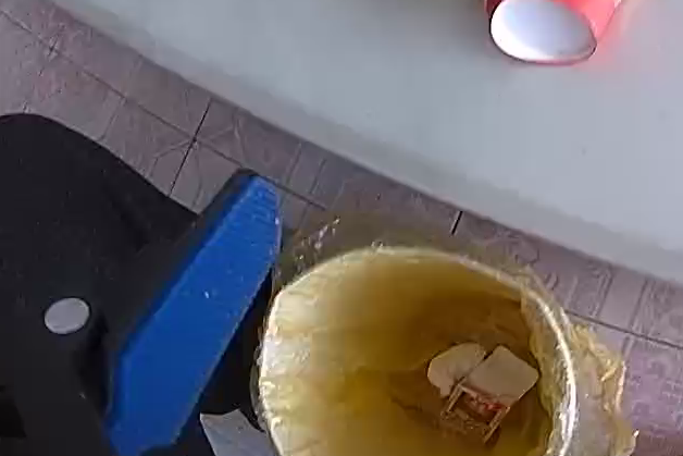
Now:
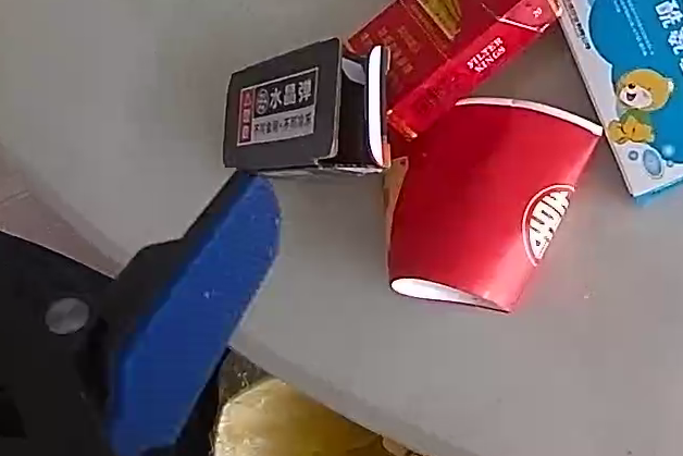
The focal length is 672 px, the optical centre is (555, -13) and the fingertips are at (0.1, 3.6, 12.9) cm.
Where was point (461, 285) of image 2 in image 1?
[557, 4]
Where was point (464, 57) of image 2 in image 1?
out of view
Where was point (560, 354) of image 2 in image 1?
[638, 99]
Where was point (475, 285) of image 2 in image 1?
[570, 3]
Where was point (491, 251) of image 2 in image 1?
out of view
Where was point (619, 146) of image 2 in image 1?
out of view
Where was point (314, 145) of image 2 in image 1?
out of view
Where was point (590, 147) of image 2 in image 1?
out of view
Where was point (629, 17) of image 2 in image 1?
out of view
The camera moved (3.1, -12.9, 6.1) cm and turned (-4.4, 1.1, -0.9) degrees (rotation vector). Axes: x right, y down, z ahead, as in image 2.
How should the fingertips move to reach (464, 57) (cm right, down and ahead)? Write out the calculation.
Same point in image 1: out of view, so can't triangulate
Depth by eye ≈ 27.4 cm
Right of the camera = (x - centre x) × depth / focal length = (464 - 555) × 27.4 / 672 = -3.7 cm
Down from the camera = (y - centre y) × depth / focal length = (57 - (-13)) × 27.4 / 672 = 2.9 cm
From the fingertips = (right, down, depth) - fingertips = (-3.7, 2.9, 27.4) - (0.1, 3.6, 12.9) = (-3.8, -0.7, 14.5) cm
Would closing now pinch that exact spot? no
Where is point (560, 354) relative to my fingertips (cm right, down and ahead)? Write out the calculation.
Same point in image 1: (638, 99)
Lens distortion: too large to triangulate
Depth by eye ≈ 26.1 cm
Right of the camera ≈ 0.2 cm
Down from the camera ≈ 16.0 cm
From the fingertips = (right, down, depth) - fingertips = (0.2, 16.0, 26.1) - (0.1, 3.6, 12.9) = (0.1, 12.4, 13.2) cm
Would closing now pinch that exact spot? no
